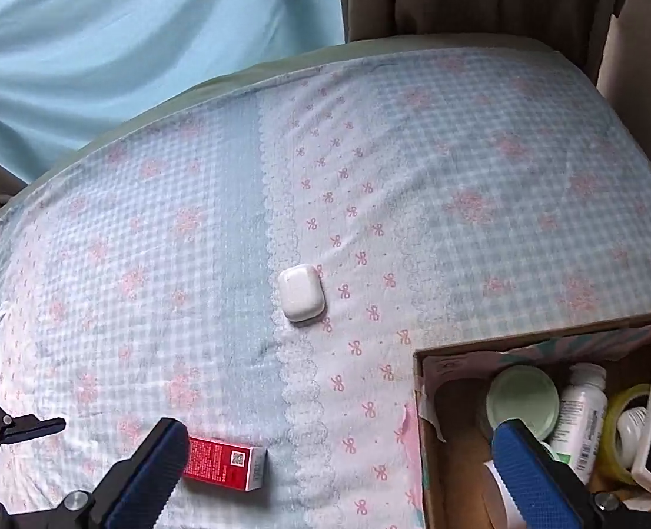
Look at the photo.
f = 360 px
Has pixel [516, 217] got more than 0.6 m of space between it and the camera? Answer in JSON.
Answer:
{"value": false}
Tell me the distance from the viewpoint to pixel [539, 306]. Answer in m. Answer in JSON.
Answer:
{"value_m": 0.321}
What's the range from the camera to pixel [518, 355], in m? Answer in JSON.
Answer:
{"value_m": 0.242}
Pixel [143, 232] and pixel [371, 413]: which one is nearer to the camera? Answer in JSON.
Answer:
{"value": "pixel [371, 413]"}
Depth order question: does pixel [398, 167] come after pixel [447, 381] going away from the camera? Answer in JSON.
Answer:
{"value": true}
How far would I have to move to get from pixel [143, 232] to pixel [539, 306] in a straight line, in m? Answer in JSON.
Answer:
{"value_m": 0.510}
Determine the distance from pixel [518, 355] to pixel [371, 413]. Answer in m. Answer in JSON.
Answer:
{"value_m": 0.146}
